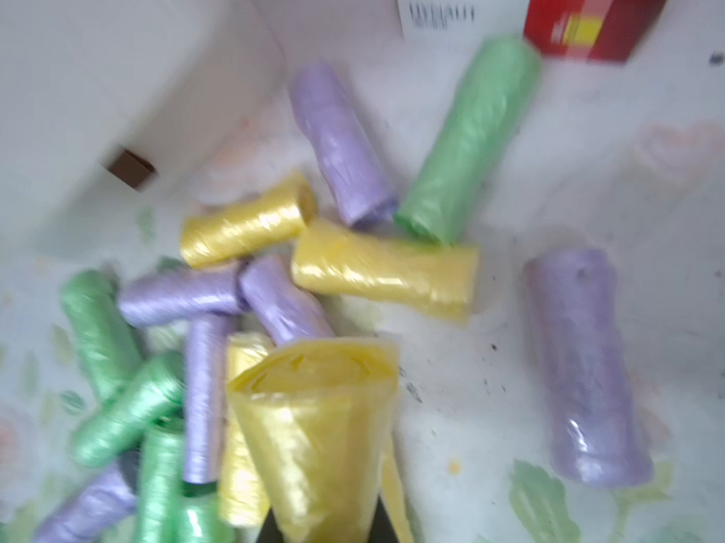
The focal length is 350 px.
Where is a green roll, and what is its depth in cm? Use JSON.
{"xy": [495, 91], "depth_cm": 18.5}
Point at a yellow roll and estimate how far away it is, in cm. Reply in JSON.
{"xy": [248, 226], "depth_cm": 23.4}
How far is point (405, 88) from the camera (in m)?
0.236
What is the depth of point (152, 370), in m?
0.248
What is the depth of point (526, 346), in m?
0.195
